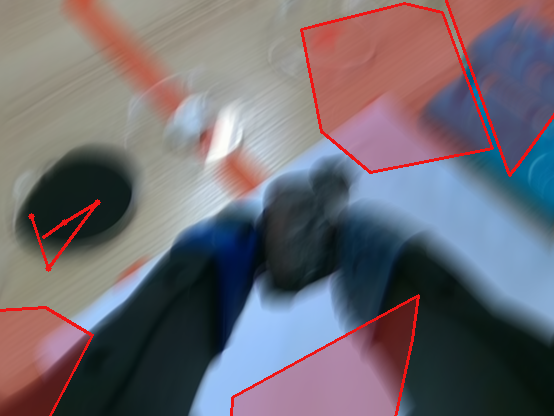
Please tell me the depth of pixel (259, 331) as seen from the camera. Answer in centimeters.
Approximately 27 cm.
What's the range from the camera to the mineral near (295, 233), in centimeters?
Approximately 14 cm.
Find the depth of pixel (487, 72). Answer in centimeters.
Approximately 29 cm.
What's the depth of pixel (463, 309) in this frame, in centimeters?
Approximately 9 cm.
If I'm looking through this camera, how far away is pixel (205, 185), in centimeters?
Approximately 32 cm.
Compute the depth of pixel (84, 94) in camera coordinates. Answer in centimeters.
Approximately 36 cm.
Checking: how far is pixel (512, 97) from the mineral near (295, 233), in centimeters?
Approximately 28 cm.
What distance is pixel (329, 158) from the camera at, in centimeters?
Approximately 34 cm.
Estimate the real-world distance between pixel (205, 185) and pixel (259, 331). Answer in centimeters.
Approximately 11 cm.
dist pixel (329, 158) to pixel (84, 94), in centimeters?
Approximately 20 cm.
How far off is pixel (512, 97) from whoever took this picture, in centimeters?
Approximately 34 cm.
